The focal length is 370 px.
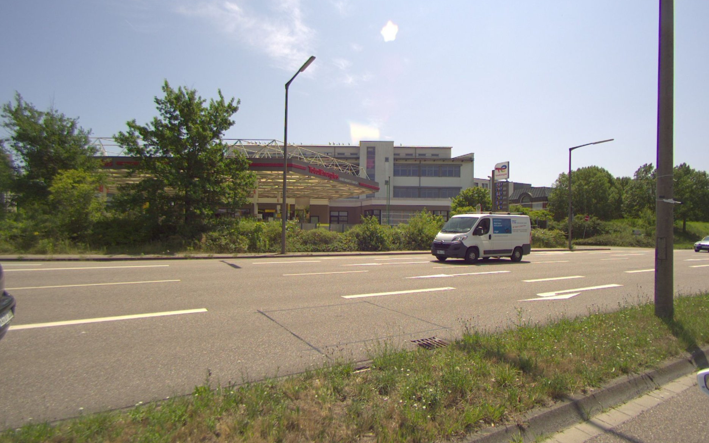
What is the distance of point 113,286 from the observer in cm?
809

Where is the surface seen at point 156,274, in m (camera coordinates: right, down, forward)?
(-5.36, 1.36, 10.04)

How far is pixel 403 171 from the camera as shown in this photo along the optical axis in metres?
73.5

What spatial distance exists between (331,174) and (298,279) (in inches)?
849

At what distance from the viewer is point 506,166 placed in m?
31.1

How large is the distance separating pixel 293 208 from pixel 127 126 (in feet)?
78.6

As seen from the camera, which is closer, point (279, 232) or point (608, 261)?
point (608, 261)

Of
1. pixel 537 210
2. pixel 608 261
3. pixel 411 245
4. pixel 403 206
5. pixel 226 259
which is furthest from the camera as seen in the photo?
pixel 537 210

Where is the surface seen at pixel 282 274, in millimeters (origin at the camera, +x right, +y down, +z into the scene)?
(-1991, 1421, 10335)

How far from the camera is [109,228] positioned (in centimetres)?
1937

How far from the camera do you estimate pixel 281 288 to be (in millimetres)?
8280

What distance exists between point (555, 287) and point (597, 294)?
968 millimetres

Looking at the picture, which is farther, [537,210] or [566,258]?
[537,210]

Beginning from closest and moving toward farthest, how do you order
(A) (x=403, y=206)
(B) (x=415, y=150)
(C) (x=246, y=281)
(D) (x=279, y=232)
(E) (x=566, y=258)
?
(C) (x=246, y=281), (E) (x=566, y=258), (D) (x=279, y=232), (A) (x=403, y=206), (B) (x=415, y=150)

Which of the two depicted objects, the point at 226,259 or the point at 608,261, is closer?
the point at 226,259

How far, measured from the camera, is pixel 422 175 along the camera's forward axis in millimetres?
68094

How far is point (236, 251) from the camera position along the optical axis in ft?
61.0

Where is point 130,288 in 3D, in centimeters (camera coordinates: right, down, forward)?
(-468, 136, 778)

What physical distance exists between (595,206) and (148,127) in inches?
2358

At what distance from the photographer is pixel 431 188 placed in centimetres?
6818

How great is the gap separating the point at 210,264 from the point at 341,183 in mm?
23440

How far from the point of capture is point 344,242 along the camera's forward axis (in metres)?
22.6

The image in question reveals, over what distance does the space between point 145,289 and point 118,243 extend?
13124 millimetres
